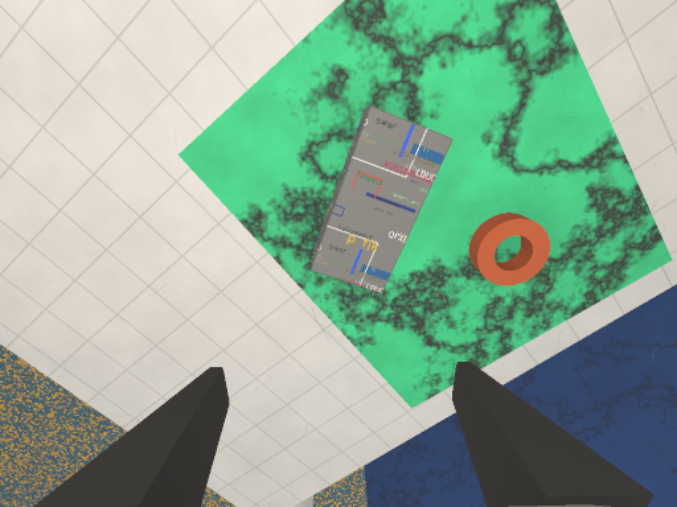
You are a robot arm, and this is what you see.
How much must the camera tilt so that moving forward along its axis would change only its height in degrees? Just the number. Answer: 21
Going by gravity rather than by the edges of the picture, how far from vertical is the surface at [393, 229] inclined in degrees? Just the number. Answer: 90
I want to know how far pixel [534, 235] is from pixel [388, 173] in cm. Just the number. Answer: 14.3
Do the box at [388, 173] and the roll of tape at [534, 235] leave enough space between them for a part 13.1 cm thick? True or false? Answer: false
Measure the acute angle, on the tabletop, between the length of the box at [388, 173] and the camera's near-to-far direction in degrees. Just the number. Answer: 21
